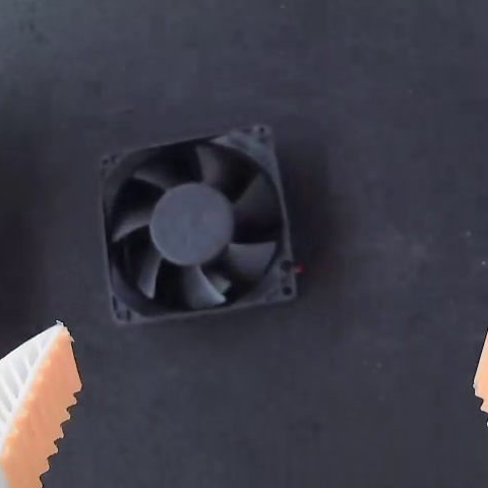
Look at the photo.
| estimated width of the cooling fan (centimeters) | 9 |
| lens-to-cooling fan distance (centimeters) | 27 |
